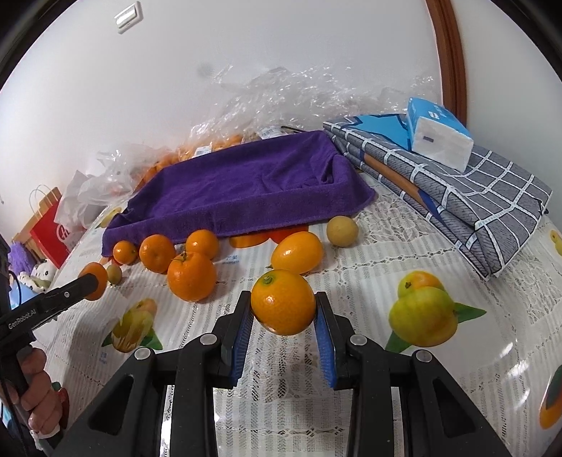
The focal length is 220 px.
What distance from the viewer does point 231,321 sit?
0.084 metres

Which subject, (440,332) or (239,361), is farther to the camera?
(440,332)

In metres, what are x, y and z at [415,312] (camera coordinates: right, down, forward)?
(0.091, 0.055, 0.121)

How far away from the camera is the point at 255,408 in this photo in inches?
3.80

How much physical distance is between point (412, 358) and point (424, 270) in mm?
111

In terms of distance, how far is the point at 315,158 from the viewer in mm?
309

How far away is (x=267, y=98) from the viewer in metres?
0.441

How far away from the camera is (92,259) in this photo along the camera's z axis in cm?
27.6

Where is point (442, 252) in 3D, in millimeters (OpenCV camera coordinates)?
(139, 19, 154)

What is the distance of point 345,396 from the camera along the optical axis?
0.093m

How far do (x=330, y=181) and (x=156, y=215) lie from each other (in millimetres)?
266

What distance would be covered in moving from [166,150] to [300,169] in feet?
1.342

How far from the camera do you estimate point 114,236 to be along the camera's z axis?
246mm

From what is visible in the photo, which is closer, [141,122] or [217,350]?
[217,350]

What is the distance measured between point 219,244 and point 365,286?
15.0 centimetres

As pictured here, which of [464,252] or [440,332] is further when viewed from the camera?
[464,252]

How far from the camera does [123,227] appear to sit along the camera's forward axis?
24.0 centimetres

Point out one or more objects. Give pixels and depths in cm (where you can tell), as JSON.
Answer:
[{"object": "purple towel-lined tray", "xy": [243, 191]}, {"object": "folded grey checked cloth", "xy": [477, 191]}, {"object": "red paper bag", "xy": [49, 231]}, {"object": "blue tissue pack", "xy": [437, 137], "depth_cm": 21.6}]
